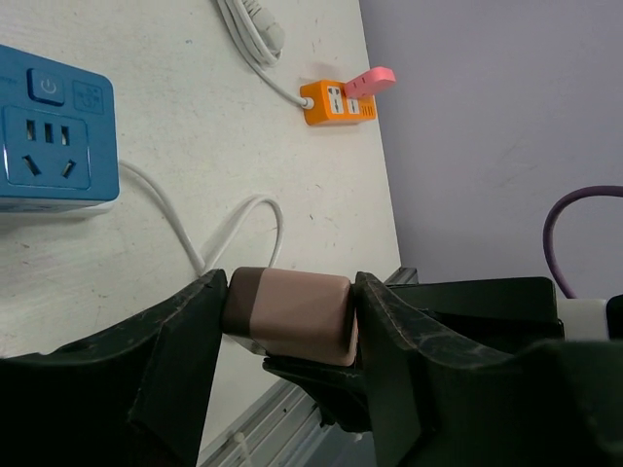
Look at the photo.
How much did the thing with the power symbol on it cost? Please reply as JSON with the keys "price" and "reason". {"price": null, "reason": "The photo doesn't show what it cost, so I can't tell."}
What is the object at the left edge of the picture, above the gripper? It is a blue power socket block with a white base.
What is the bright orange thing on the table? It is a small orange power strip with white sockets.
Camera distance of the blue socket cube seen at [54, 131]? (in centimetres) 15.7cm
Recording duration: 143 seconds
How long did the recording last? 143 seconds
